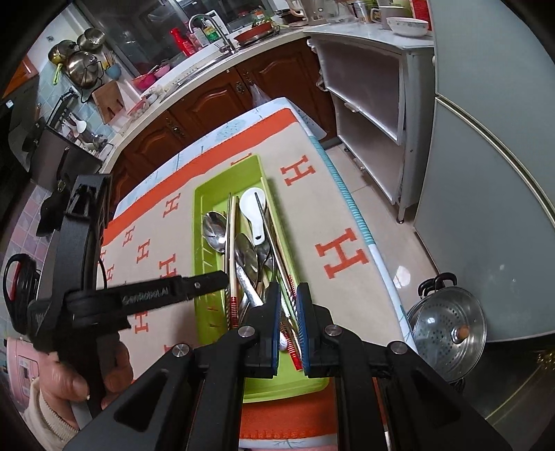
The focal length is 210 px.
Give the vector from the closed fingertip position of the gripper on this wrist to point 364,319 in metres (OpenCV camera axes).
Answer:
(0.075, 0.042, 0.058)

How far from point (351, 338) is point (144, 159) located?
1243 millimetres

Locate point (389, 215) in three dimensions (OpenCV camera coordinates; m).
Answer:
(0.501, -0.110, 0.946)

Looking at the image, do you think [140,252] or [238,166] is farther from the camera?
[140,252]

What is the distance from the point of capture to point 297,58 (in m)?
0.732

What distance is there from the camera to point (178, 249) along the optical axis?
1.084 ft

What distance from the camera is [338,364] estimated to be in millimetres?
64

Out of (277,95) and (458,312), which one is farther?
(277,95)

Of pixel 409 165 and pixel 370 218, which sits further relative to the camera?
pixel 370 218

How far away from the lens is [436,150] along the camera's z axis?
422 mm

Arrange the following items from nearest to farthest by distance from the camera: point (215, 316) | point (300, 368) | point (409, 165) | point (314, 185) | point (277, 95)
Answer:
point (300, 368) < point (215, 316) < point (314, 185) < point (409, 165) < point (277, 95)

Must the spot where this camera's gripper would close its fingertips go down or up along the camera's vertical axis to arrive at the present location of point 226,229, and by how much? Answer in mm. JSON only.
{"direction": "up", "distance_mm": 48}

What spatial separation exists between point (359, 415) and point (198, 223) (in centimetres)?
29.6

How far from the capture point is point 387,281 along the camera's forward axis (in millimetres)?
195

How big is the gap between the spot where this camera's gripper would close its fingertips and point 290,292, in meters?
0.083

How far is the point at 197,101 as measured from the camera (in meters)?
0.787

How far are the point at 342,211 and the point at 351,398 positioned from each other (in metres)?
0.221

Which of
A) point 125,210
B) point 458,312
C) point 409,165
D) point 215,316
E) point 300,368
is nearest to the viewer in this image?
point 300,368

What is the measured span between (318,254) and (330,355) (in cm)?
17.3

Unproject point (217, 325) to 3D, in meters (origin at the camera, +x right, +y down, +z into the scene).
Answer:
(-0.080, 0.101, 0.223)

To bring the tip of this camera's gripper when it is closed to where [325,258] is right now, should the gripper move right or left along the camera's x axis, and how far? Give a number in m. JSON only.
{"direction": "right", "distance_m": 0.042}

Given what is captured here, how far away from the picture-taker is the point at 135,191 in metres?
0.559

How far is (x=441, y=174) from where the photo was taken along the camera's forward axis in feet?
1.470

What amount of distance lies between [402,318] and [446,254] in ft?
1.988

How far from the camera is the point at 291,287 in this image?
0.699 feet

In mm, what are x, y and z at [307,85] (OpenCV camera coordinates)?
(105, -772, 866)

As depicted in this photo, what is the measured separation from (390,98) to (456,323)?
26.21 inches
